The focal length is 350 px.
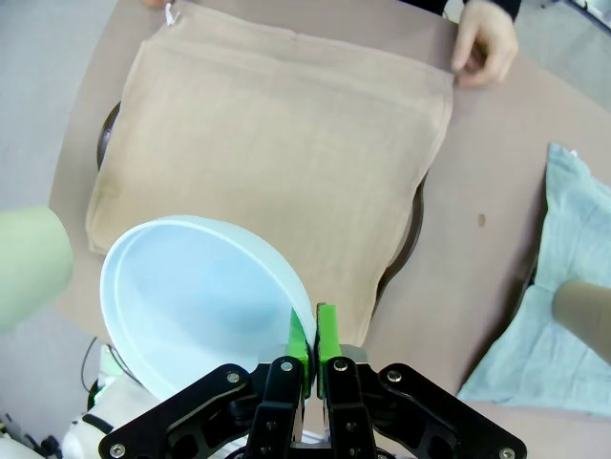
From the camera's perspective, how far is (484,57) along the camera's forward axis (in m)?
0.339

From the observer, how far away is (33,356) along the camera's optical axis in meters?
1.515

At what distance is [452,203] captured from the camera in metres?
0.395

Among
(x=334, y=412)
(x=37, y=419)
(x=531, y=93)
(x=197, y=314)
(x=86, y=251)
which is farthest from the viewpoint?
(x=37, y=419)

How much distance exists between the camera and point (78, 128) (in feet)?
1.394

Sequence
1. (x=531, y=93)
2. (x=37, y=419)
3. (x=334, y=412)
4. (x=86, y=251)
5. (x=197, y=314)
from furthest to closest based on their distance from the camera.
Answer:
1. (x=37, y=419)
2. (x=86, y=251)
3. (x=531, y=93)
4. (x=197, y=314)
5. (x=334, y=412)

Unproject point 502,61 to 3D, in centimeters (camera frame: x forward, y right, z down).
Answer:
(31.3, 21.6, -19.6)

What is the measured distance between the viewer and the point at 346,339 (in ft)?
1.312

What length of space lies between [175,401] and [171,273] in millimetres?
76

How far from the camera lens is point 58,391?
151.9 centimetres

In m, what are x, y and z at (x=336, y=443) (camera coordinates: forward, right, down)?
(0.077, 0.007, 0.052)

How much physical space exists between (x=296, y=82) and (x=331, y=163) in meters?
0.108

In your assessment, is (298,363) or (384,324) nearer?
(298,363)

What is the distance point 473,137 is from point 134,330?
406mm

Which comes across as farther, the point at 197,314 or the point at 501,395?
the point at 501,395

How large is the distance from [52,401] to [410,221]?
2310mm

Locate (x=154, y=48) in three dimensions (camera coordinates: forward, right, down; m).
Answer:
(0.396, -0.216, -0.260)

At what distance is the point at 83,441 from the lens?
14.78 inches

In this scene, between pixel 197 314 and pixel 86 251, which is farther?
pixel 86 251

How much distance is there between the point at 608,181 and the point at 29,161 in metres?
2.201

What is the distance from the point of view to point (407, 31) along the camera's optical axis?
0.375m

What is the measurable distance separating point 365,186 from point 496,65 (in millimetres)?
212

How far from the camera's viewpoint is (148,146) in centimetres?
41.3
